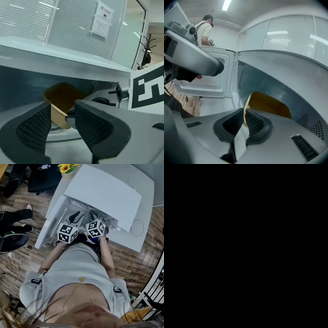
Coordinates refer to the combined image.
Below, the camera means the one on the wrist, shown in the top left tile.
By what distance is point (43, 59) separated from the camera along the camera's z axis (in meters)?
0.128

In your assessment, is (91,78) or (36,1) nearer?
(91,78)

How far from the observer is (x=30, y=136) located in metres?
0.076

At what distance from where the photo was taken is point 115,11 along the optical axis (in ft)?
3.578

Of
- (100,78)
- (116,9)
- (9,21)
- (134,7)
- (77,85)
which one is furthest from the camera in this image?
(134,7)

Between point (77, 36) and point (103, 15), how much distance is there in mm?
499

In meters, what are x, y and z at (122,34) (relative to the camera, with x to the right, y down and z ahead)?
(0.735, -0.776, 1.413)

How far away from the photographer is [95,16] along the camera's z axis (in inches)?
38.16

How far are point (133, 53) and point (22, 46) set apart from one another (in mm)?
2196

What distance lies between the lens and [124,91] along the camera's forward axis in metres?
0.137

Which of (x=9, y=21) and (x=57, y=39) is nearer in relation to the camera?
(x=9, y=21)

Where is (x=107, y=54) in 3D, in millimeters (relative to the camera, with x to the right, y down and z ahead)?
(405, -415, 1382)

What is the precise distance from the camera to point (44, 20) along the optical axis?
69.9 centimetres

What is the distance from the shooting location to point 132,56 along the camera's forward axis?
6.215ft

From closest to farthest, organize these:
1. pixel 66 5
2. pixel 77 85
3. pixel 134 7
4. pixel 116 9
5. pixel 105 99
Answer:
pixel 105 99
pixel 77 85
pixel 66 5
pixel 116 9
pixel 134 7

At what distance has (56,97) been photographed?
12.14 inches

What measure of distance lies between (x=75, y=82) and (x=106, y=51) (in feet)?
3.640

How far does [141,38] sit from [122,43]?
75.7cm

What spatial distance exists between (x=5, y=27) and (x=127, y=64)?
2.181 metres

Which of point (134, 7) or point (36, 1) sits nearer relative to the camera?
point (36, 1)

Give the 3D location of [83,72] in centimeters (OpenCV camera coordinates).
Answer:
(0.3, -1.7, 17.3)

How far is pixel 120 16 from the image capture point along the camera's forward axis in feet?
3.931

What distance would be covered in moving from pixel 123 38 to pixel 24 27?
157.8cm
